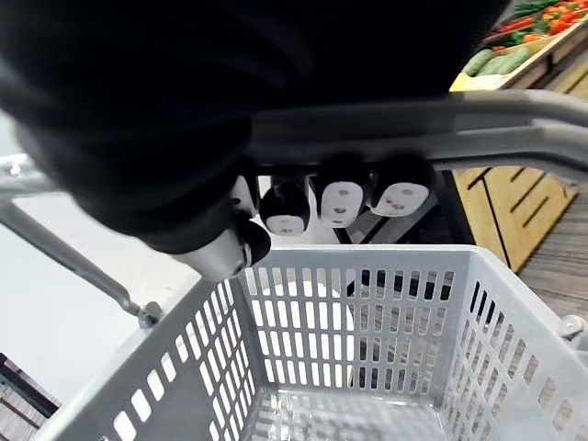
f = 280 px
What distance is the spot at (557, 266) from the camera at?
Options: 25.7 inches | 15.9 inches | 41.7 inches
41.7 inches
Which is closer: the basket handle at (440, 116), the spot at (434, 343)?
Options: the basket handle at (440, 116) | the spot at (434, 343)
the basket handle at (440, 116)
Distance from the basket handle at (440, 116) to the spot at (193, 265)?
Options: 1.6 inches | 3.1 inches | 0.9 inches | 6.0 inches
3.1 inches
Which of these two is further from the camera: the spot at (260, 156), the spot at (265, 301)?
Options: the spot at (260, 156) | the spot at (265, 301)
the spot at (265, 301)
Checking: how far is the spot at (313, 297) from my camera right now?
Options: 11.8 inches | 8.1 inches
11.8 inches
Guess how far the spot at (193, 265) is from the lens.
Options: 0.4 inches | 1.6 inches | 0.8 inches | 3.5 inches
3.5 inches
is the spot at (251, 301) closer than 7 inches to the camera
Options: Yes | No
No
